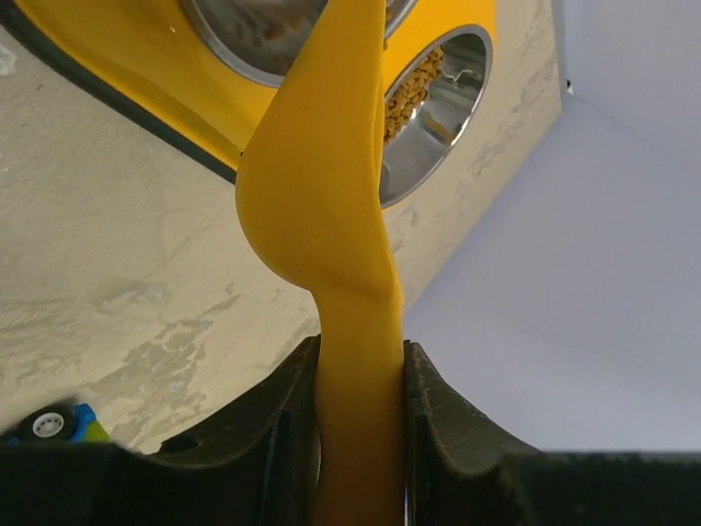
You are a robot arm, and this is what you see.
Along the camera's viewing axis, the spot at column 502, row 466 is 3.7 cm out.
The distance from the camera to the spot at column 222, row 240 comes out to 32.0 cm.
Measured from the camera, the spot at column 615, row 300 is 74.1 cm away.
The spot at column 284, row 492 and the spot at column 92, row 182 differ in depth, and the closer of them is the spot at column 284, row 492.
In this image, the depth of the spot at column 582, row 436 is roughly 76.2 cm.
